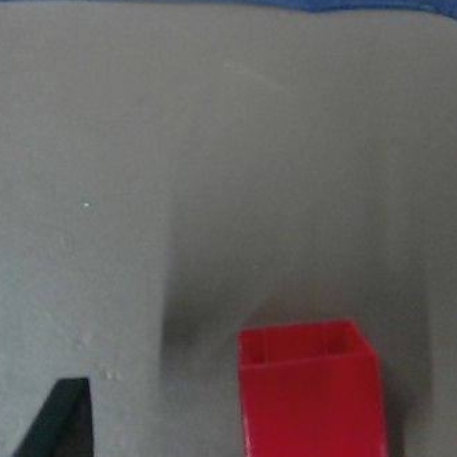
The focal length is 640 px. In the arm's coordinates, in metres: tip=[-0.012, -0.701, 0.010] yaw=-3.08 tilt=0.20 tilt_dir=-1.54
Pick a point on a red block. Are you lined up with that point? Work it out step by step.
Red block: pixel (313, 424)
Where the gripper would land: (282, 390)
Error right in the image ≈ 0.005 m
Error up in the image ≈ -0.001 m
Image right, in the arm's axes = (cos(yaw), sin(yaw)) = (cos(-3.08), sin(-3.08)) = (-0.998, -0.062)
Image up, in the arm's axes = (-sin(yaw), cos(yaw)) = (0.062, -0.998)
Move = error right × image right + error up × image up = 0.005 × (-0.998, -0.062) + (-0.001) × (0.062, -0.998) = (-0.005, 0.001) m
Target = tip + move = (-0.012, -0.701) + (-0.005, 0.001) = (-0.017, -0.700) m
Length of the move = √((-0.005)² + 0.001²) = 0.005 m
Lined up (within 0.02 m)? 0.005 < 0.02, so yes
